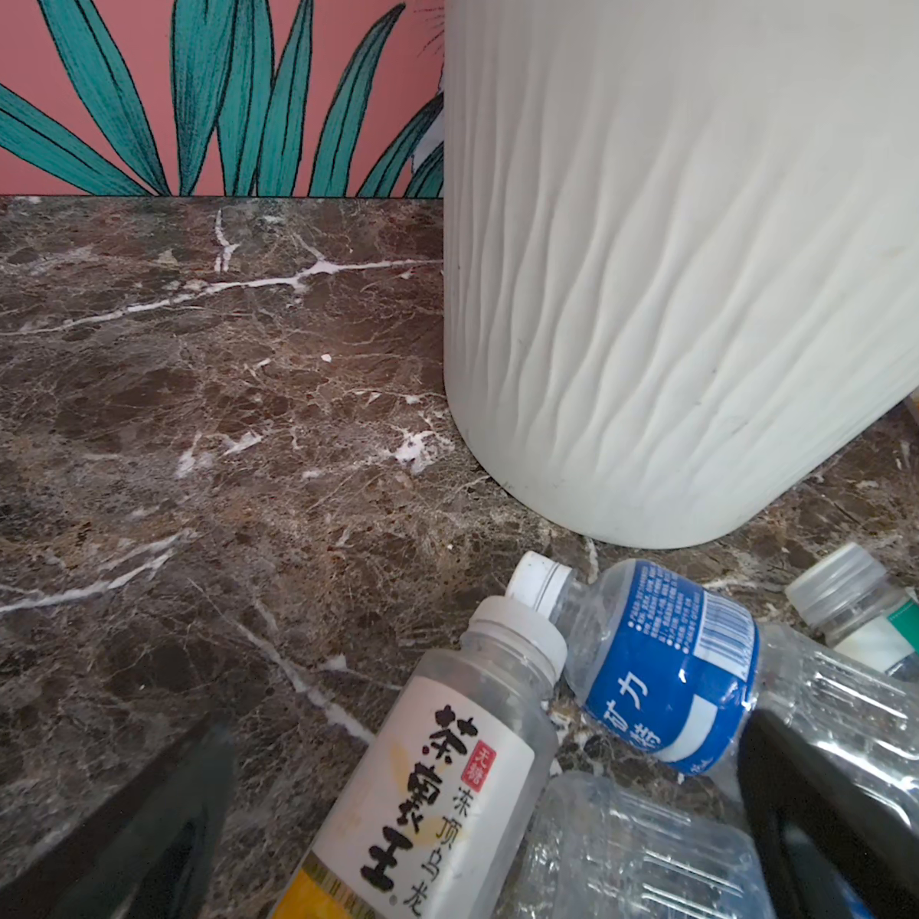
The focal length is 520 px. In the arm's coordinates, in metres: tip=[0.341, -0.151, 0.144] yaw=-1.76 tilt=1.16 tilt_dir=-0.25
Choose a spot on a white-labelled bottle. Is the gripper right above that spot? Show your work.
White-labelled bottle: at (413, 850)
Spot straight below the gripper: (443, 799)
Error right in the picture ≈ -0.008 m
Error up in the picture ≈ -0.011 m
Picture right, in the arm's axes = (cos(yaw), sin(yaw)) = (cos(-1.76), sin(-1.76)) = (-0.188, -0.982)
Picture up, in the arm's axes = (-sin(yaw), cos(yaw)) = (0.982, -0.188)
Move = error right × picture right + error up × picture up = -0.008 × (-0.188, -0.982) + (-0.011) × (0.982, -0.188) = (-0.009, 0.010) m
Target = tip + move = (0.341, -0.151) + (-0.009, 0.010) = (0.332, -0.141) m
Distance to move = √((-0.009)² + 0.010²) = 0.013 m
Lined up (within 0.02 m)? 0.013 < 0.02, so yes
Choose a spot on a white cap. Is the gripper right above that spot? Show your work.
White cap: at (505, 620)
Spot straight below the gripper: (443, 799)
Error right in the picture ≈ 0.022 m
Error up in the picture ≈ 0.055 m
Picture right, in the arm's axes = (cos(yaw), sin(yaw)) = (cos(-1.76), sin(-1.76)) = (-0.188, -0.982)
Picture up, in the arm's axes = (-sin(yaw), cos(yaw)) = (0.982, -0.188)
Move = error right × picture right + error up × picture up = 0.022 × (-0.188, -0.982) + 0.055 × (0.982, -0.188) = (0.050, -0.032) m
Target = tip + move = (0.341, -0.151) + (0.050, -0.032) = (0.391, -0.183) m
Distance to move = √(0.050² + (-0.032)²) = 0.059 m
Lined up (within 0.02 m)? 0.059 ≥ 0.02, so no
